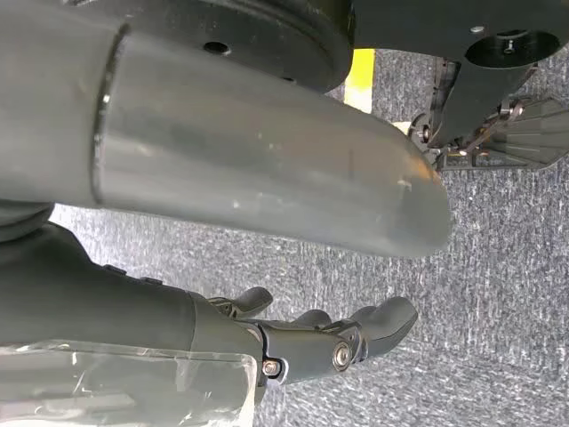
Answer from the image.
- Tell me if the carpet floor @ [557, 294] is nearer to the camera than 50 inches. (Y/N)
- Y
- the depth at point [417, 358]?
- Estimated at 25.0 inches.
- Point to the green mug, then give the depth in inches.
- I can't find the green mug in this picture.
